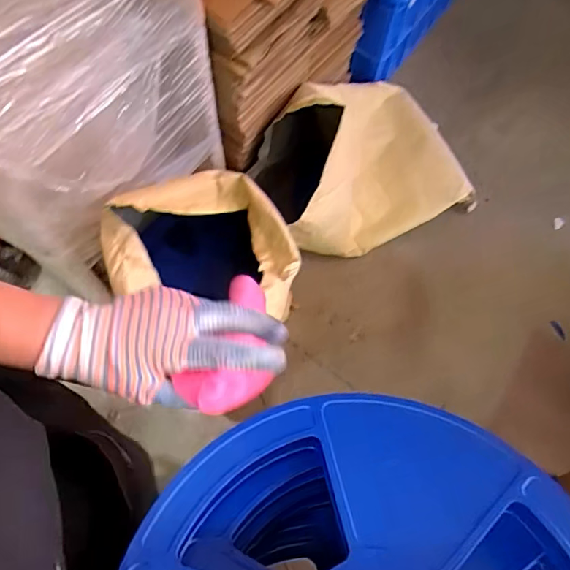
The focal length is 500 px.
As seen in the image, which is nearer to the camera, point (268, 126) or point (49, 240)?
point (49, 240)

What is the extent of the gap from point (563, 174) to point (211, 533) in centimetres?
144.8

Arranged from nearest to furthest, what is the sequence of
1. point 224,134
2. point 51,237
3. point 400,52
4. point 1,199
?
point 1,199 → point 51,237 → point 224,134 → point 400,52

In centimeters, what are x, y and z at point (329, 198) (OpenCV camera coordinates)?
(10.3, -19.9, 114.4)

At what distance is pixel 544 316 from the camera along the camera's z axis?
1301 millimetres

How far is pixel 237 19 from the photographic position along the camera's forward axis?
86.4cm

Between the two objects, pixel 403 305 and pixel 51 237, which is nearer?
pixel 51 237

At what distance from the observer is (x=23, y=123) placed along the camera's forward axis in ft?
2.146

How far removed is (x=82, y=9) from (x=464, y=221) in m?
1.077

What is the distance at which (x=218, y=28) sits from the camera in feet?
2.888

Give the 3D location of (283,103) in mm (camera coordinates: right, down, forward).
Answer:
(-2, -407, 1114)

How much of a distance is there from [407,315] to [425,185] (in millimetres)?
352

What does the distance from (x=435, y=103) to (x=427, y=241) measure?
0.421 meters

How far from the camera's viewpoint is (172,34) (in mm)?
793

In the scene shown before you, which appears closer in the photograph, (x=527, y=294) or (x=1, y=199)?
(x=1, y=199)

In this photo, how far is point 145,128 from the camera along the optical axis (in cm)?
87.6

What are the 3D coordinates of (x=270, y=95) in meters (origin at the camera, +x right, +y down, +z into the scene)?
(-0.030, -0.400, 1.049)

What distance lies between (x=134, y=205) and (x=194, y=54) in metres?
0.301

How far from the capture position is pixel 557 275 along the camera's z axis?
4.416 ft

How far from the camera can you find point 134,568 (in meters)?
0.312

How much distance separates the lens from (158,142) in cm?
93.3

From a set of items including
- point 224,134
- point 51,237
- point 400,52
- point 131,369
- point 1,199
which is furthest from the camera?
point 400,52

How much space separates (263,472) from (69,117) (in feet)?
1.930
